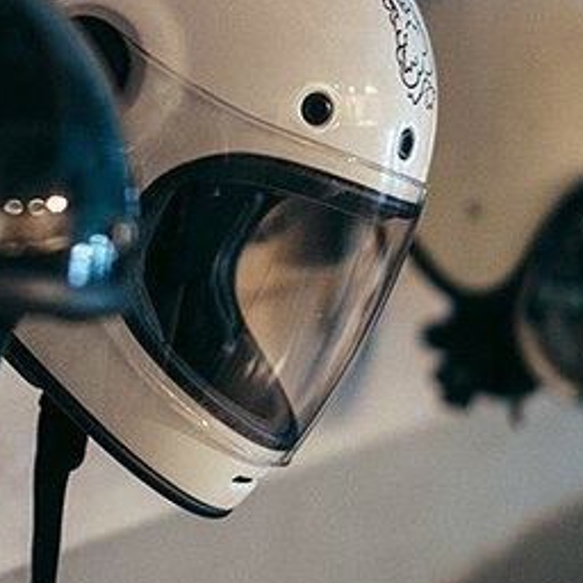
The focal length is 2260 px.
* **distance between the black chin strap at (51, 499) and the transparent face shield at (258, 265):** 13.4 cm.
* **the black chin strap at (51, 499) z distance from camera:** 97.2 cm.
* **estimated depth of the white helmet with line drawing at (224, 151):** 93.0 cm.
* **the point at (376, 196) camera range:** 95.2 cm.
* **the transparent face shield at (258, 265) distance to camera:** 97.5 cm.
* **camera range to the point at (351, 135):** 93.8 cm.
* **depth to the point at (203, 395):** 95.5 cm.
